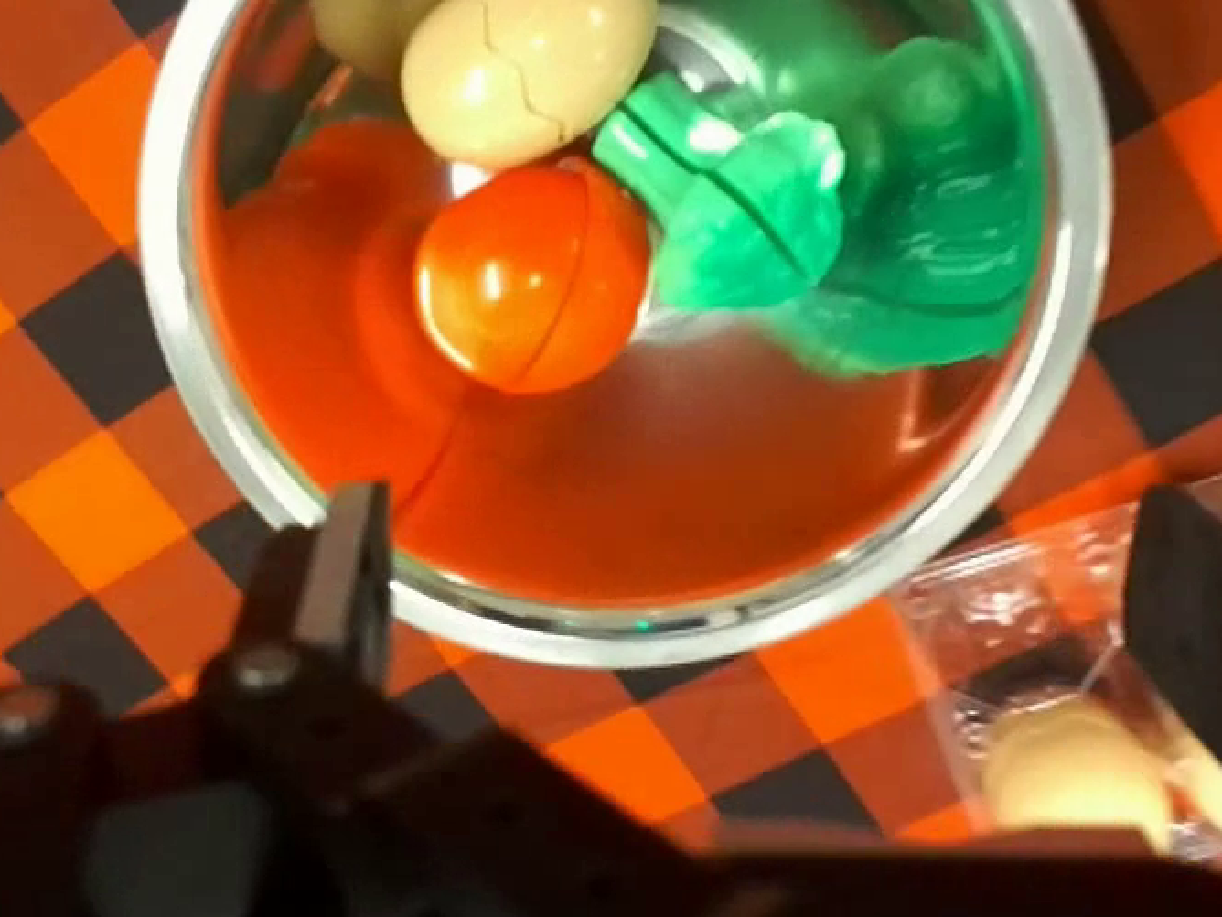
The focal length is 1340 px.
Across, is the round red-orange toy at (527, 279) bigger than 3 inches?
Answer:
nope
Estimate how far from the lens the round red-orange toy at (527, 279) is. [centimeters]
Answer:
32.3 centimeters
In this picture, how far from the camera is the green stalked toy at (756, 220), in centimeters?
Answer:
30.9 centimeters
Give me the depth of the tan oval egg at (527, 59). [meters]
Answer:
0.303 meters
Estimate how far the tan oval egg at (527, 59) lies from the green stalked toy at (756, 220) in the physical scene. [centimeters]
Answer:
6.4 centimeters
